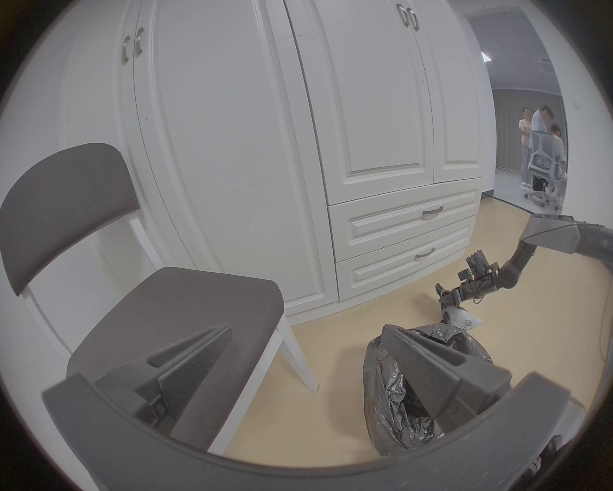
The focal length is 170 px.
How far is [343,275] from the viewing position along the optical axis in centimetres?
54.8

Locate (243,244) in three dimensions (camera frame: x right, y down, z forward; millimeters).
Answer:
(-165, -4, 425)

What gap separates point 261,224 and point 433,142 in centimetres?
59.0

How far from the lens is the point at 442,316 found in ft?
1.61

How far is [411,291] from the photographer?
2.117ft

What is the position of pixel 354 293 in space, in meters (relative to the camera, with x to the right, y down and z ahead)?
(0.185, 0.179, 0.601)

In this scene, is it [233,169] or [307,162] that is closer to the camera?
[233,169]

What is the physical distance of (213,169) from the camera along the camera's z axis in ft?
1.07

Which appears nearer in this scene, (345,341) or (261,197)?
(261,197)

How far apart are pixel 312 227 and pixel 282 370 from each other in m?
0.49

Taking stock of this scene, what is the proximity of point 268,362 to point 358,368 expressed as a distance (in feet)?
1.31

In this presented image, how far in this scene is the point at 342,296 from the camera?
593 mm

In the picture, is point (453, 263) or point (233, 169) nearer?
point (233, 169)

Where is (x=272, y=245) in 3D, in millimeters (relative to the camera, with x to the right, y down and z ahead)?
(-91, 0, 443)

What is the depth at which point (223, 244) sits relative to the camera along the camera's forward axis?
0.41 metres

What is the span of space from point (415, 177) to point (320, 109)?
34.8 cm

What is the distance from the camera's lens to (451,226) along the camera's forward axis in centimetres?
57.0

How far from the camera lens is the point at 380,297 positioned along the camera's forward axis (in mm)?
666

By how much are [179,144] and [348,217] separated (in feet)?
1.52

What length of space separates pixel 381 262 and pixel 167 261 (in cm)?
69.5

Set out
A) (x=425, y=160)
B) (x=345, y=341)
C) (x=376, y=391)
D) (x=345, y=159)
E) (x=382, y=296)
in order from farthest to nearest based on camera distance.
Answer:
(x=382, y=296), (x=345, y=341), (x=425, y=160), (x=345, y=159), (x=376, y=391)

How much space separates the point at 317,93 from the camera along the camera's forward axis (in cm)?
29.2

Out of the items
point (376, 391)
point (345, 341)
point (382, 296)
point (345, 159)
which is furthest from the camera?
point (382, 296)
